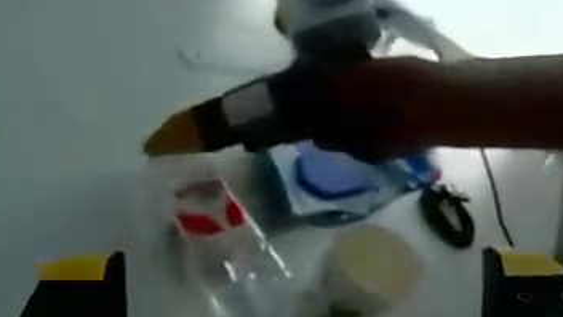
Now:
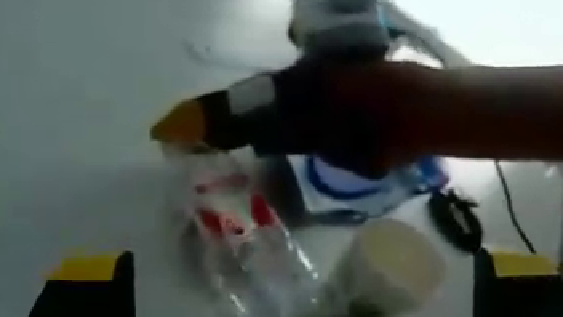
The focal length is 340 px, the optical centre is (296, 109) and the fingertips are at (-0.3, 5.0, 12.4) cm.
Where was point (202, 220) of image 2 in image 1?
[181, 223]
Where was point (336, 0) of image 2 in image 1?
out of view
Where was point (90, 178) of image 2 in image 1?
[84, 186]
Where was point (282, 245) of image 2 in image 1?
[256, 246]
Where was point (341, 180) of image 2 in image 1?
[328, 180]
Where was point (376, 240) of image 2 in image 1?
[348, 245]
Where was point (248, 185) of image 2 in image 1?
[223, 190]
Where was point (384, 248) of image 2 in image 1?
[356, 253]
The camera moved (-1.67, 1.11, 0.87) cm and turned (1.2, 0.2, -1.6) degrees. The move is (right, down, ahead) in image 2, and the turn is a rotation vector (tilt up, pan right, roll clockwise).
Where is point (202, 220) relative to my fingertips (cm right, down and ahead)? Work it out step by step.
In image 1: (181, 223)
Lens distortion: too large to triangulate
Depth by eye ≈ 19.1 cm
Right of the camera ≈ -5.7 cm
Down from the camera ≈ 6.6 cm
From the fingertips = (right, down, depth) − fingertips = (-5.7, 6.6, 19.1) − (-0.3, 5.0, 12.4) = (-5.4, 1.6, 6.7) cm
Between the fingers? no
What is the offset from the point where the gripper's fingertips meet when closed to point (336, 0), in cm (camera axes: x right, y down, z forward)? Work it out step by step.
In image 1: out of view, so can't triangulate
Depth by eye ≈ 24.2 cm
Right of the camera ≈ 3.0 cm
Down from the camera ≈ -8.1 cm
From the fingertips = (right, down, depth) − fingertips = (3.0, -8.1, 24.2) − (-0.3, 5.0, 12.4) = (3.3, -13.1, 11.8) cm
Between the fingers? no
